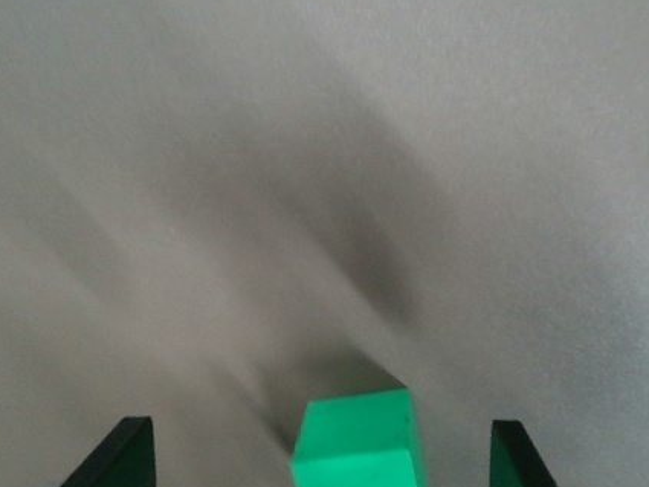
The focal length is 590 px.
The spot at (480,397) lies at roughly one hundred seventy-six millimetres from the camera.
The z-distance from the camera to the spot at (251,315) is one hundred seventy-nine millimetres.
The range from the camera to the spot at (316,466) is one hundred forty-eight millimetres.
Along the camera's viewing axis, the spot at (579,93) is one hundred fifty millimetres out.
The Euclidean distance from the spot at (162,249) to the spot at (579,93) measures one hundred twenty-five millimetres.
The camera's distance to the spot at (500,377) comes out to one hundred seventy-four millimetres.
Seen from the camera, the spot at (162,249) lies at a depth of one hundred seventy-eight millimetres.
